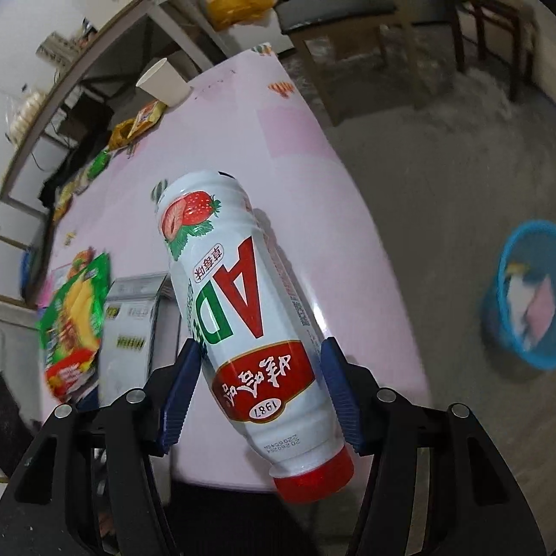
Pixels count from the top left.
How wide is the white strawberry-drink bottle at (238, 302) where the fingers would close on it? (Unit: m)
Looks like 0.05 m.
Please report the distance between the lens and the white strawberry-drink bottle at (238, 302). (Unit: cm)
That's 11 cm.
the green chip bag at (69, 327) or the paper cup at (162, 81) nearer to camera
The green chip bag sits closer.
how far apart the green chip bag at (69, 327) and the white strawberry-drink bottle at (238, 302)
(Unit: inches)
Looks like 11 in.
